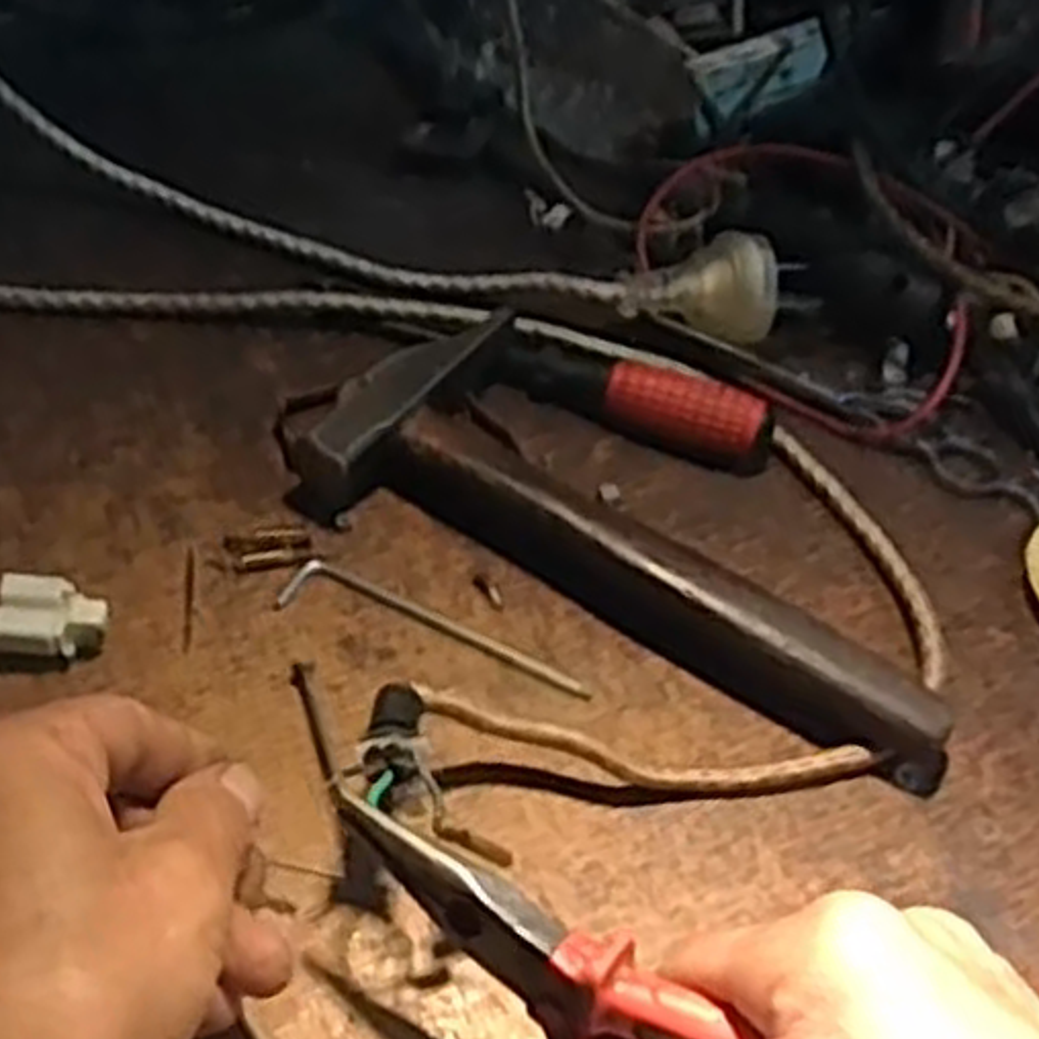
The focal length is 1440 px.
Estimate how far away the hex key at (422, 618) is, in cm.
43.9
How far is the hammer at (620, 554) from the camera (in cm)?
45.3
